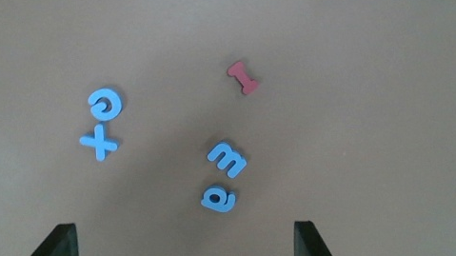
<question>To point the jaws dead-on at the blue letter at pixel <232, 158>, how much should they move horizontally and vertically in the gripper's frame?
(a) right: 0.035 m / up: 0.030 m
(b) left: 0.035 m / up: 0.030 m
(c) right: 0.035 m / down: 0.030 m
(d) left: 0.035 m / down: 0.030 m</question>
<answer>(c) right: 0.035 m / down: 0.030 m</answer>
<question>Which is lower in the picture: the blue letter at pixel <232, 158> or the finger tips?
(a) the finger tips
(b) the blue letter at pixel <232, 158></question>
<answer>(a) the finger tips</answer>
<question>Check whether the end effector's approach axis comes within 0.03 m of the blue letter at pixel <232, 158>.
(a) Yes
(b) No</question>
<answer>(b) No</answer>
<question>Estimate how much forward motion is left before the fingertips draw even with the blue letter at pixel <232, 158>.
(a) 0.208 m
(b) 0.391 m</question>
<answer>(a) 0.208 m</answer>
